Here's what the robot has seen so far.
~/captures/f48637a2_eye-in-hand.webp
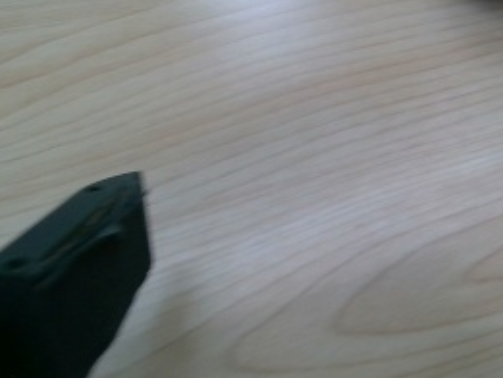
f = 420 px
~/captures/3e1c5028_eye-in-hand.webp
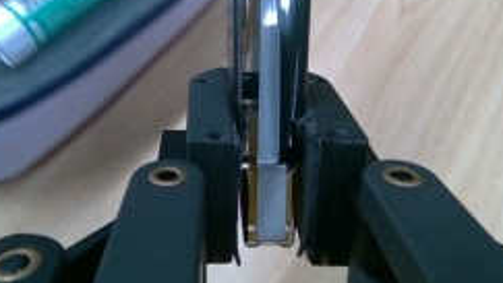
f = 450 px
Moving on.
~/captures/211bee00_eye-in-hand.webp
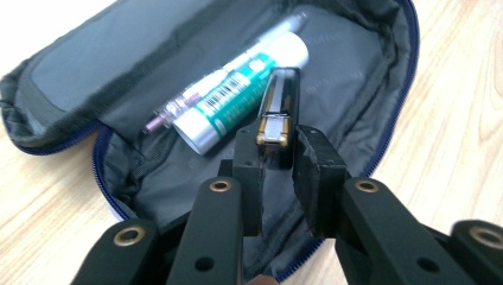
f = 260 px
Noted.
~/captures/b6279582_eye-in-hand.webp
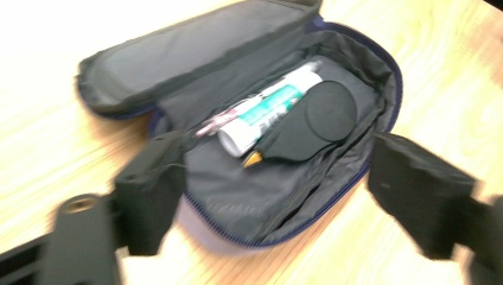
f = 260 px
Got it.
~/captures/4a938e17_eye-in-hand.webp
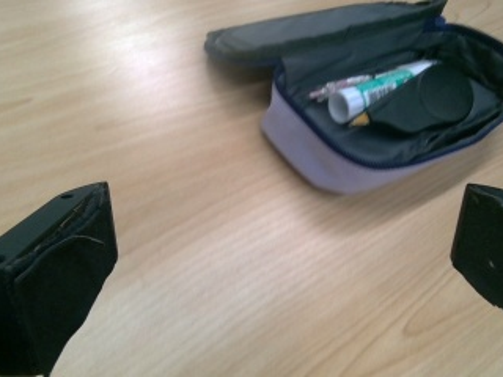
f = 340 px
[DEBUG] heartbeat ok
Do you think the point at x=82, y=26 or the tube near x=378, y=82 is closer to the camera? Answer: the tube near x=378, y=82
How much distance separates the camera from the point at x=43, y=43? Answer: about 30.3 cm
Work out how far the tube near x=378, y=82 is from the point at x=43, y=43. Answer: about 29.2 cm
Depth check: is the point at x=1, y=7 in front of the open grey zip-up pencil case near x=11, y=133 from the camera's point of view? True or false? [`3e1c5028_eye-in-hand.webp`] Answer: false
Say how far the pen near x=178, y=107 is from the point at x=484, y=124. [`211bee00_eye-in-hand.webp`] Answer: about 21.4 cm
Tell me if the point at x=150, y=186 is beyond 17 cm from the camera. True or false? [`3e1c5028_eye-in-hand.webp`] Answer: false
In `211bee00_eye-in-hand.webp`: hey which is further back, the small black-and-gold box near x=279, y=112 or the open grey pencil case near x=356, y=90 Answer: the open grey pencil case
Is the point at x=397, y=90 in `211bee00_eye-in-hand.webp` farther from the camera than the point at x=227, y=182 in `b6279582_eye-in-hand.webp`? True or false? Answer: false
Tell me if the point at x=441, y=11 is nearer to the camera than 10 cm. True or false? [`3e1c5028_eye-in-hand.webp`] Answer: false
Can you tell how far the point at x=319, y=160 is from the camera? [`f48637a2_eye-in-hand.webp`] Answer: about 13.0 cm
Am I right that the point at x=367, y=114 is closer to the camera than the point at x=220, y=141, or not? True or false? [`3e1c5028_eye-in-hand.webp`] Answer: false
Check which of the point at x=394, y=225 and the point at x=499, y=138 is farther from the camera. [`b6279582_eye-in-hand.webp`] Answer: the point at x=499, y=138
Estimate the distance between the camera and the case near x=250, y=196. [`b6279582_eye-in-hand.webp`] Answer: about 17.4 cm
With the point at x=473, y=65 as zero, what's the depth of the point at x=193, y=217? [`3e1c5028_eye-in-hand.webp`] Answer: about -13.1 cm
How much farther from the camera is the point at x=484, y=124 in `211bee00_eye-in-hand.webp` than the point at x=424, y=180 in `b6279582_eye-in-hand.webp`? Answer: 11.7 cm
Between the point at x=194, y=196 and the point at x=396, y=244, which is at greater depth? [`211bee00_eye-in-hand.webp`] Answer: the point at x=194, y=196
